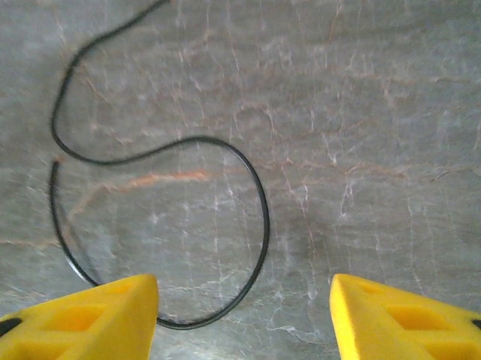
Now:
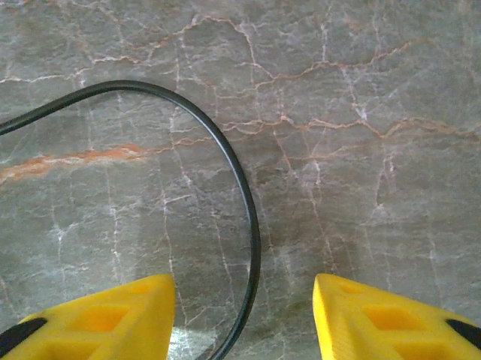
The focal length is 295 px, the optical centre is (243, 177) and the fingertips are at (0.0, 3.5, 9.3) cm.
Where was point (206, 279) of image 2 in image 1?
[235, 252]
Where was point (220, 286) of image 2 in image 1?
[244, 258]
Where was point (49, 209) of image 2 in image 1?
[151, 204]
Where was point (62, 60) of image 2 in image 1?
[170, 125]
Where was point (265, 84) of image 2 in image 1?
[278, 141]
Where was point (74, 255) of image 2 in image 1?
[160, 232]
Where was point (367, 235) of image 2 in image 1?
[336, 231]
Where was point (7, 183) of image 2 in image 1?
[131, 188]
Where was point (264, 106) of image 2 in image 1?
[277, 153]
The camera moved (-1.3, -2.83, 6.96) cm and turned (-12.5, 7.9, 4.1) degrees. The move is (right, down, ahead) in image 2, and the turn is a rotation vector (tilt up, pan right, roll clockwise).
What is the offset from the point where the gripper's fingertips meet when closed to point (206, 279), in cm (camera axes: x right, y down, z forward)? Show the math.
Match in image 1: (235, 252)
Lens distortion: small
Corrected for the turn = (235, 252) rotated by (12.5, -7.9, -4.1) degrees = (198, 188)
Disparity in y = 188 - 279 = -91 px
Pixels from centre = 188 - 177 = 11 px
Depth = (focal length · move down - pixels from centre · move ahead) / disparity = (295 · (-2.83) - 11 · 6.96) / (-91) = (-834.85 - 76.56) / (-91) = -911.41 / (-91) = 10.0 cm
Right of the camera = (x - centre x) · depth / focal length = (206 - 243) · 10.0 / 295 = -1.3 cm
Down from the camera = (y - centre y) · depth / focal length = (279 - 177) · 10.0 / 295 = 3.5 cm
From the fingertips = (right, down, depth) - fingertips = (-1.3, 3.5, 10.0) - (0.0, 3.5, 9.3) = (-1.3, 0.0, 0.7) cm
Would the fingertips close on that exact spot? maybe
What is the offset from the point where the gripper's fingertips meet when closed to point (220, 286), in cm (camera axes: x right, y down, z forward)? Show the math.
Match in image 1: (244, 258)
Lens distortion: small
Corrected for the turn = (244, 258) rotated by (12.5, -7.9, -4.1) degrees = (207, 193)
Disparity in y = 193 - 286 = -93 px
Pixels from centre = 193 - 177 = 16 px
Depth = (focal length · move down - pixels from centre · move ahead) / disparity = (295 · (-2.83) - 16 · 6.96) / (-93) = (-834.85 - 111.36) / (-93) = -946.21 / (-93) = 10.2 cm
Right of the camera = (x - centre x) · depth / focal length = (220 - 243) · 10.2 / 295 = -0.8 cm
Down from the camera = (y - centre y) · depth / focal length = (286 - 177) · 10.2 / 295 = 3.8 cm
From the fingertips = (right, down, depth) - fingertips = (-0.8, 3.8, 10.2) - (0.0, 3.5, 9.3) = (-0.8, 0.3, 0.9) cm
Would the fingertips close on that exact spot? maybe
